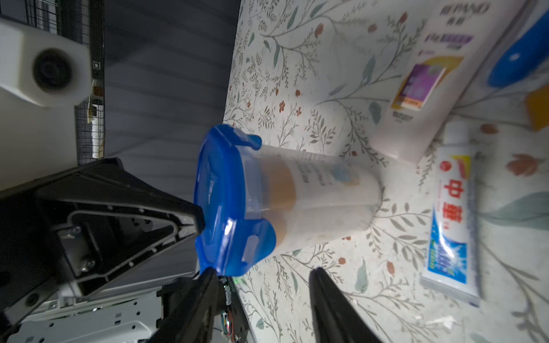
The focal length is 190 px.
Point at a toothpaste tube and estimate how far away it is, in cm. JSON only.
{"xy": [449, 275], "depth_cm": 12.6}
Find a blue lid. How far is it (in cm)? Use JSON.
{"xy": [235, 242], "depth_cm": 9.7}
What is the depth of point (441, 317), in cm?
13.5
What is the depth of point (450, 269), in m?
0.12
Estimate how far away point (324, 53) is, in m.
0.24
